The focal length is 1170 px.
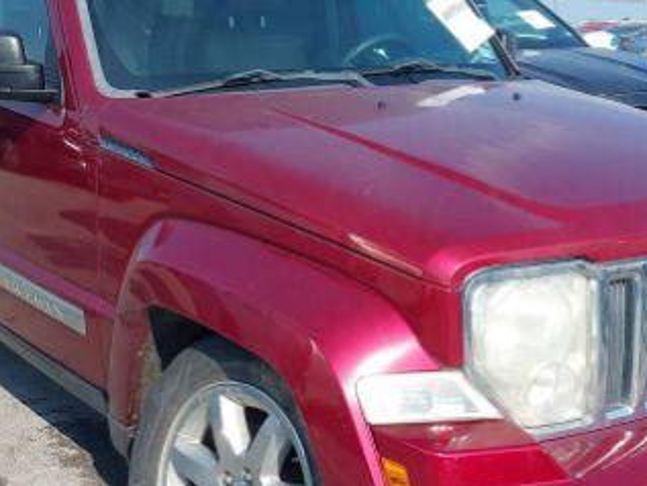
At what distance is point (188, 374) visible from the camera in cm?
301

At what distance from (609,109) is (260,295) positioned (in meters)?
1.64

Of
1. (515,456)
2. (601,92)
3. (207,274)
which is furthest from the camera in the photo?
(601,92)

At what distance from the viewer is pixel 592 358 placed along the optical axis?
2551 millimetres

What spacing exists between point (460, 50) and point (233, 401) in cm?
199

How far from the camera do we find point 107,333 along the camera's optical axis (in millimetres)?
3495

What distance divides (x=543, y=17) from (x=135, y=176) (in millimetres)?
6555

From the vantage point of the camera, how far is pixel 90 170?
3.47 metres

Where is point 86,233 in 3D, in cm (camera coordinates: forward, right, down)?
(354, -71, -3)

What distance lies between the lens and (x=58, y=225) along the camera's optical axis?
146 inches

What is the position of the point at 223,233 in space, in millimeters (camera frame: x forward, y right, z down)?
(2943, -251, -23)

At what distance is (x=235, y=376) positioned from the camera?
9.36 feet

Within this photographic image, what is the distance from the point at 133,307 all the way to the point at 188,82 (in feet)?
2.61

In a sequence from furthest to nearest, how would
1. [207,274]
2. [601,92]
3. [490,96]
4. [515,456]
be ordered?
[601,92]
[490,96]
[207,274]
[515,456]

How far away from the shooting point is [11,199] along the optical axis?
4000mm

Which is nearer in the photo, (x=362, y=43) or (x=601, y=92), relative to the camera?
(x=362, y=43)

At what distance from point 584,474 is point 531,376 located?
0.77 feet

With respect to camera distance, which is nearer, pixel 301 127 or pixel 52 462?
pixel 301 127

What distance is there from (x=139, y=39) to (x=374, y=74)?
2.55 ft

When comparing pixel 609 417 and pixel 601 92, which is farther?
pixel 601 92

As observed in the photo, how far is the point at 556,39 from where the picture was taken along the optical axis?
8.93m

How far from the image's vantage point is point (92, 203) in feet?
11.4

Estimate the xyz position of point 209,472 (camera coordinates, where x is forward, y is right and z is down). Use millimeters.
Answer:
(2991, -293, 589)
